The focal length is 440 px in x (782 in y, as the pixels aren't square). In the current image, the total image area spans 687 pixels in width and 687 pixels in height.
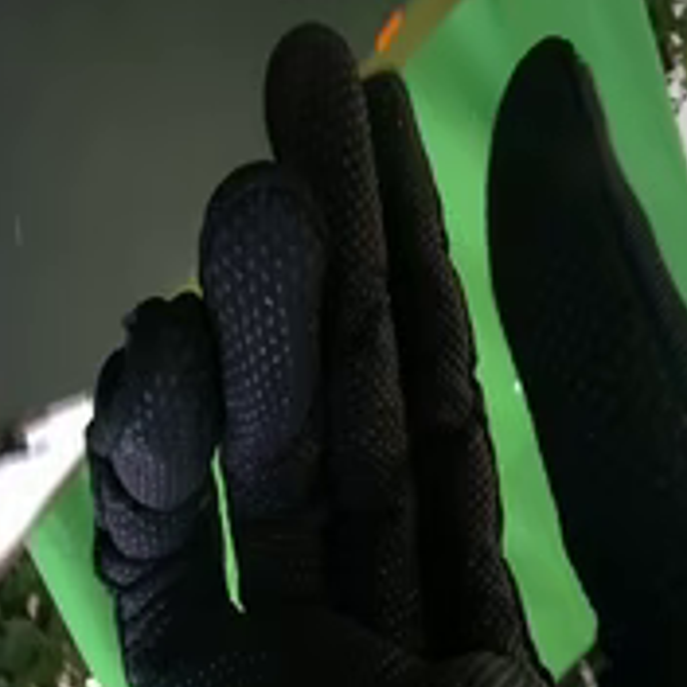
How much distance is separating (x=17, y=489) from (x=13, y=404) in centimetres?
12.6

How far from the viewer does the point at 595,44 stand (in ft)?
3.851

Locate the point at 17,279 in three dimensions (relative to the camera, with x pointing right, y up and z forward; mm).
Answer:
(-157, 17, 213)

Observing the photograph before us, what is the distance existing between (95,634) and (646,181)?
5.706 ft

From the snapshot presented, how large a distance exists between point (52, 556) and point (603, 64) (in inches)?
68.50

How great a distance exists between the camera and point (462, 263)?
1.245m

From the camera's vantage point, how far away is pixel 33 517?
425 mm

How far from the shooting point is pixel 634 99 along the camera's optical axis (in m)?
1.182

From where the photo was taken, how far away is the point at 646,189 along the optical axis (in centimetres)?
119.3

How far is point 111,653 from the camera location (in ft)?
4.304

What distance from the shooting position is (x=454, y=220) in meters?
1.233

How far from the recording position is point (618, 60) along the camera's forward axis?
1.175 meters

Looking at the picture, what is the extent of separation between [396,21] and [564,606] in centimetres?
129.8

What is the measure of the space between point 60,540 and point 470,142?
135.1 cm

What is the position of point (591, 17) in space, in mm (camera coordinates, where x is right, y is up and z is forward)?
(657, 485, 1168)

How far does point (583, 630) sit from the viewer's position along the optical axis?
131.4 centimetres

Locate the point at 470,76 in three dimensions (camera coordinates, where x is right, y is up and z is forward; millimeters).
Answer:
(349, 413, 1219)
